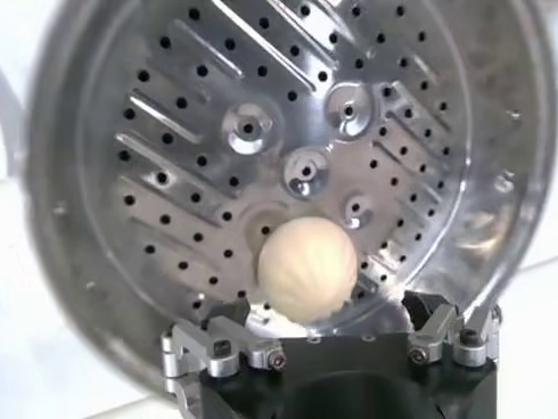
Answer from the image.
What distance is the bun from the camera at? Use a full sentence. The camera sees the bun at a depth of 23.4cm.
Before the grasp: does the bun fit within a 10cm grip aperture? Answer yes or no. yes
Say how far the steamer near (284, 148) is from the bun near (305, 272). Use a full sentence. In the real scene, the steamer and the bun are separated by 8.2cm, point to point.
